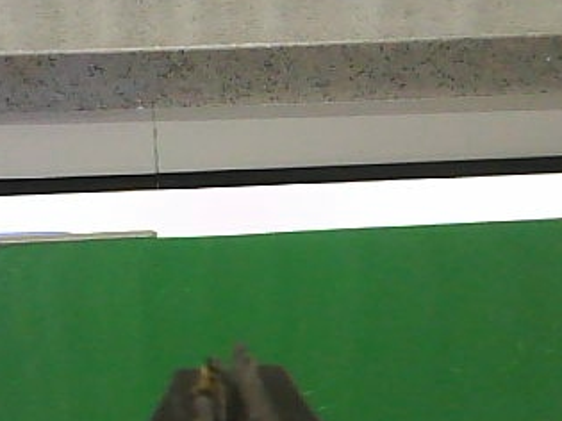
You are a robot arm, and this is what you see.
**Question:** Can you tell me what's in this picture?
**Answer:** A plain green surface with a white strip along its far edge lies in front of a pale panel and a speckled grey ledge, with the blurry dark tip of what looks like a gripper at the bottom.

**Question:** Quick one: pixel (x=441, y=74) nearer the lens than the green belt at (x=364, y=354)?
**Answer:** no

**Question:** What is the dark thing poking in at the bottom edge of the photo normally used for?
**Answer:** It looks like the robot's gripper, which is used for grasping and moving objects.

